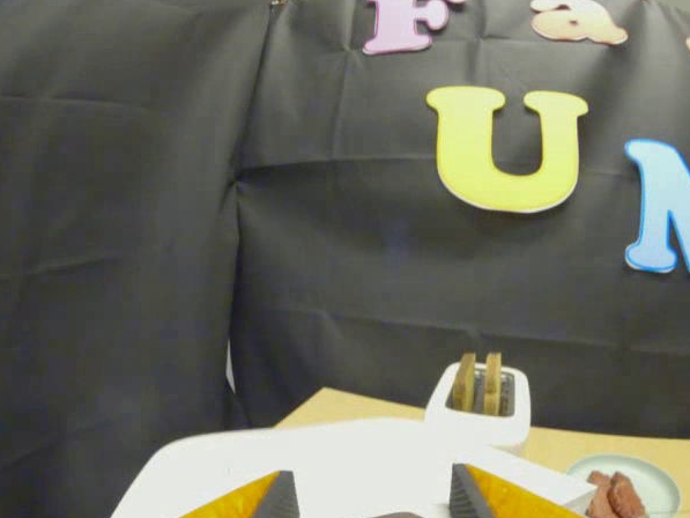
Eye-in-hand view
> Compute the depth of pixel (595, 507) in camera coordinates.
Approx. 0.335 m.
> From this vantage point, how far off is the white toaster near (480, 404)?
Approx. 0.440 m.
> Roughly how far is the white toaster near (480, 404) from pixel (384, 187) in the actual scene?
Approx. 0.579 m.
